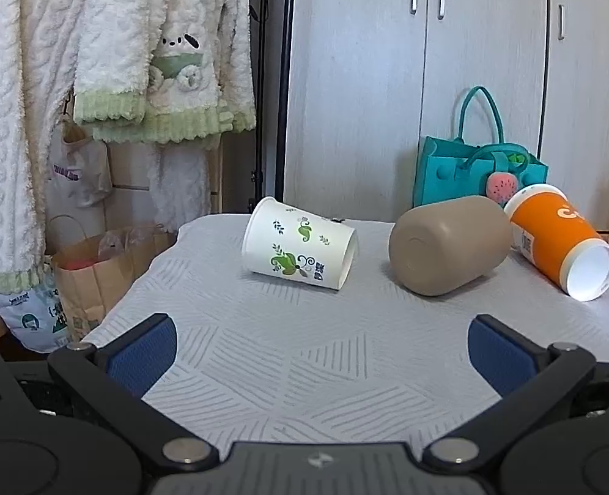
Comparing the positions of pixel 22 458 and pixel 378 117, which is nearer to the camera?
pixel 22 458

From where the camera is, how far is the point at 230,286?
1.201 feet

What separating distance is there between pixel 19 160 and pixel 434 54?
0.958 metres

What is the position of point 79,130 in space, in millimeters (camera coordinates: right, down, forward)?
(-616, -308, 1106)

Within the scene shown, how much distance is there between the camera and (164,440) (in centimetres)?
6.5

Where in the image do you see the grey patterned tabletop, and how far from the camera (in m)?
[312,360], 0.272 m

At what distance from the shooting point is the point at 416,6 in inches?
38.38

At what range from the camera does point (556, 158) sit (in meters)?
1.100

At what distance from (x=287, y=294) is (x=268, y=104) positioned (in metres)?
1.013

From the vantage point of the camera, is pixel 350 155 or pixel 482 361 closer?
pixel 482 361

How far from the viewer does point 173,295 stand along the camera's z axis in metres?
0.341

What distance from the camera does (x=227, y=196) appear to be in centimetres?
134.7

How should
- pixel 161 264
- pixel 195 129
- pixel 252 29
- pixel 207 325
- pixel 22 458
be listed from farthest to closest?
pixel 252 29
pixel 195 129
pixel 161 264
pixel 207 325
pixel 22 458

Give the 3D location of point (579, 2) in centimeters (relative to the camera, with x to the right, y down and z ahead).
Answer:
(76.1, -66.0, 95.1)

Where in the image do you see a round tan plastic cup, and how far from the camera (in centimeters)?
(447, 245), 33.9 centimeters

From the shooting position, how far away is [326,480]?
0.184 feet

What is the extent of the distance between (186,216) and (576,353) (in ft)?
3.622

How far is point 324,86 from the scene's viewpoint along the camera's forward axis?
104.6 centimetres

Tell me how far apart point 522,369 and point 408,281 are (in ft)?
0.871
